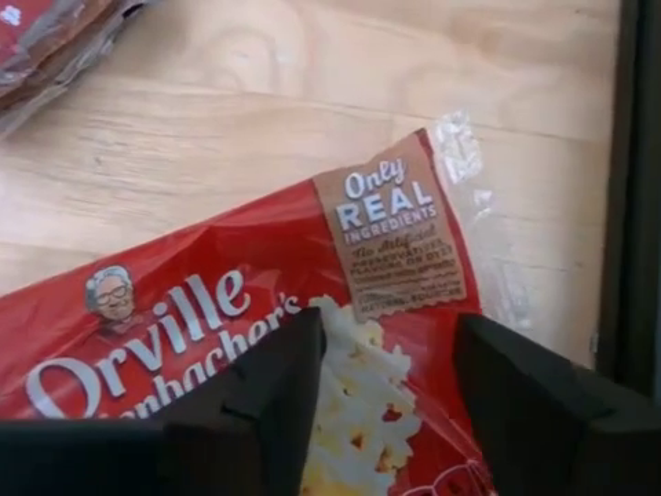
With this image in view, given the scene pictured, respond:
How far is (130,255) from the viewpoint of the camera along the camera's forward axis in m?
0.095

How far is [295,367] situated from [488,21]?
0.333 ft

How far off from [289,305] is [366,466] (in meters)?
0.038

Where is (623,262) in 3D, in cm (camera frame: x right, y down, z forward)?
(7.2, 0.4, 10.6)

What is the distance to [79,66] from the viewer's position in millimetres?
106

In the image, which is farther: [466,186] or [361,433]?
[466,186]

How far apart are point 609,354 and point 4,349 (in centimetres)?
13.5

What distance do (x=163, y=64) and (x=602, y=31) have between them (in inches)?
4.57

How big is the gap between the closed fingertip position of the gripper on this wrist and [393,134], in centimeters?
4.9

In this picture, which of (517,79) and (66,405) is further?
(517,79)

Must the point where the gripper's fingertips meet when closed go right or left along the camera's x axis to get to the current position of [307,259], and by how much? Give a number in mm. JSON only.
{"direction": "left", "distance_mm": 18}

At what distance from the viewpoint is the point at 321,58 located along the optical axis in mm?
113

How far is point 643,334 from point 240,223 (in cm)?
9.6

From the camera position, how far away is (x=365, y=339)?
9.5 cm

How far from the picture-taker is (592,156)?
0.381ft

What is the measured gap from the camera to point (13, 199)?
0.354 feet

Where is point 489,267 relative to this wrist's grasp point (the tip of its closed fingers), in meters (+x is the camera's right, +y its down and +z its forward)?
(0.028, -0.014, 0.005)

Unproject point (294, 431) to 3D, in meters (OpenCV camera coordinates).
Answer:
(-0.006, 0.032, 0.078)

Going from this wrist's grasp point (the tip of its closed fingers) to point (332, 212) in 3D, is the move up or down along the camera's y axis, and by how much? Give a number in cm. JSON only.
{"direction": "up", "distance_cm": 2.7}

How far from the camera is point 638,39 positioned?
0.359 feet

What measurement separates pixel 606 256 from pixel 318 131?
8.1 cm

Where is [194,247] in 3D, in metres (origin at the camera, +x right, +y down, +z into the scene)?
(-0.029, 0.000, 0.095)

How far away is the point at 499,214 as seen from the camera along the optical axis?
0.375 ft

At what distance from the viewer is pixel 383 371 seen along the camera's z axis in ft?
0.311

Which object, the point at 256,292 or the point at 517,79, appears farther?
the point at 517,79
